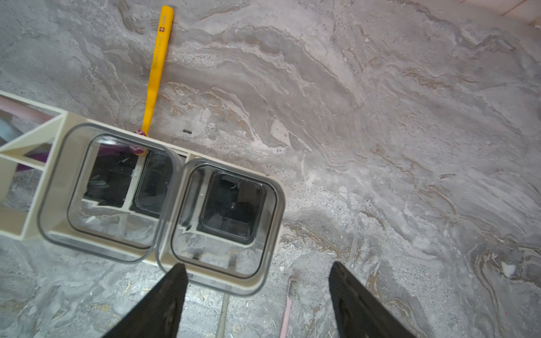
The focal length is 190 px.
The yellow toothbrush within 500 millimetres of the fingers' ends? Answer yes or no.
Yes
